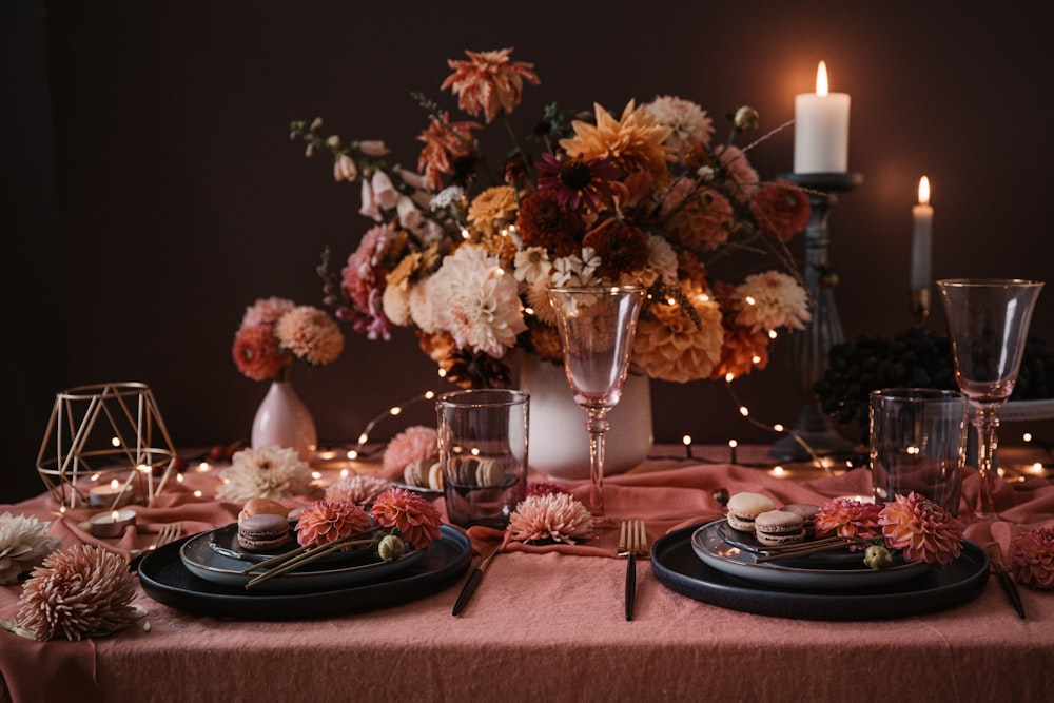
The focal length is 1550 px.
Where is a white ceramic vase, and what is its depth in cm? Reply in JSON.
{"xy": [570, 424], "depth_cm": 154.3}
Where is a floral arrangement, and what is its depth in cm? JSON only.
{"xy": [565, 230], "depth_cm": 144.2}
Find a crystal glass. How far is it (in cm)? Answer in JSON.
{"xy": [988, 356], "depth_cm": 134.8}
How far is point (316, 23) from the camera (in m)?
1.871
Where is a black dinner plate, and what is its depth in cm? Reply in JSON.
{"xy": [813, 602], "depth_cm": 115.4}
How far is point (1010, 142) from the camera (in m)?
1.813
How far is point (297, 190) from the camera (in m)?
1.898
